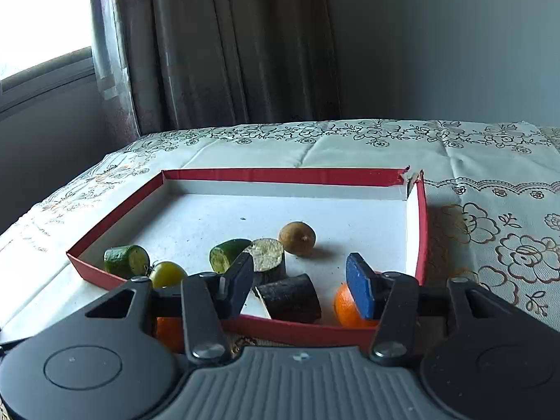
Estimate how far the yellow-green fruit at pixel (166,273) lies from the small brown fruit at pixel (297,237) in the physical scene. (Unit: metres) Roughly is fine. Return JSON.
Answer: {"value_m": 0.11}
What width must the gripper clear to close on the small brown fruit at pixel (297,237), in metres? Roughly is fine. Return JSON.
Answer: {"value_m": 0.03}
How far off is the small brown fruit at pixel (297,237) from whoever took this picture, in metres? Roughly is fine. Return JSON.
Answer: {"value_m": 0.25}
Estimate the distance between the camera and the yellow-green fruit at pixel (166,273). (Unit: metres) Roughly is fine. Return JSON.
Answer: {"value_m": 0.21}
